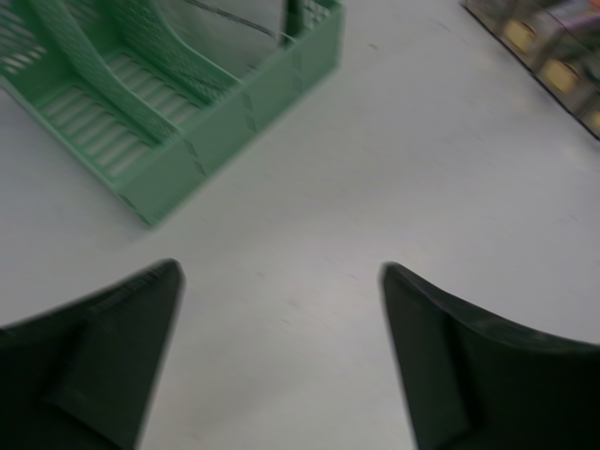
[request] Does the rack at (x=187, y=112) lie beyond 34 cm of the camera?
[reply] yes
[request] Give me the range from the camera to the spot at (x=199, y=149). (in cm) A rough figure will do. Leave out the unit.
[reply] 37
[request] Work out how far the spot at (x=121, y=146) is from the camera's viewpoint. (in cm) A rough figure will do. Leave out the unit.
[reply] 44
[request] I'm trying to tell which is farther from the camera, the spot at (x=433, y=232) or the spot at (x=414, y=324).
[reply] spot at (x=433, y=232)
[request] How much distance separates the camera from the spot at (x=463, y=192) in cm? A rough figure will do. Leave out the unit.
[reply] 41
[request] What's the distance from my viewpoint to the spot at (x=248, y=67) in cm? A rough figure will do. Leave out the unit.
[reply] 43
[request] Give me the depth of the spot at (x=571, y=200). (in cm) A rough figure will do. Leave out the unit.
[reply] 40
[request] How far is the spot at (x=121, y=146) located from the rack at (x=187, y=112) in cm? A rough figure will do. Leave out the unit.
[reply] 9
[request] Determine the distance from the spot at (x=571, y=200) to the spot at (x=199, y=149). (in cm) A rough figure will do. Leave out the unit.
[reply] 40
